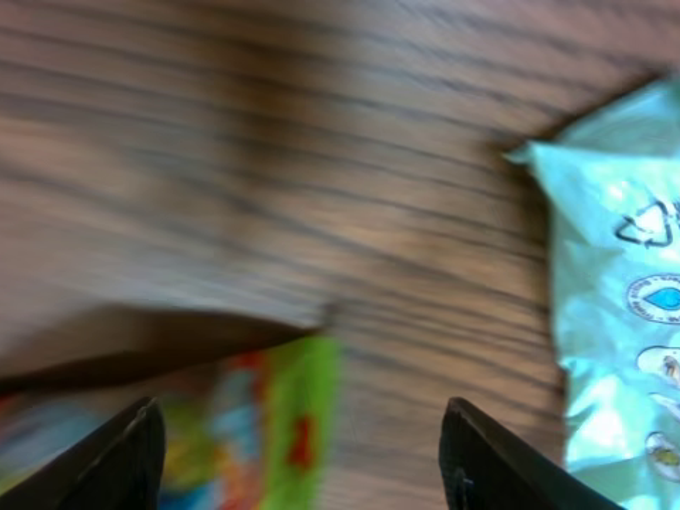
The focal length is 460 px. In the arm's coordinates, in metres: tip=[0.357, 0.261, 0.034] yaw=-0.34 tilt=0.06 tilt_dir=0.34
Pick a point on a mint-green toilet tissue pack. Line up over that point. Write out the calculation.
Mint-green toilet tissue pack: at (646, 172)
Spot straight below the gripper: (293, 321)
Offset right in the image ~ 0.078 m
Offset up in the image ~ 0.047 m
Image right, in the arm's axes = (cos(yaw), sin(yaw)) = (cos(-0.34), sin(-0.34)) = (0.943, -0.333)
Image up, in the arm's axes = (-sin(yaw), cos(yaw)) = (0.333, 0.943)
Move = offset right * image right + offset up * image up = 0.078 * (0.943, -0.333) + 0.047 * (0.333, 0.943) = (0.089, 0.018) m
Goal = tip + move = (0.357, 0.261) + (0.089, 0.018) = (0.446, 0.279) m
Distance to move = sqrt(0.089**2 + 0.018**2) = 0.091 m
Lined up before the move (within 0.02 m)? 0.091 >= 0.02, so no
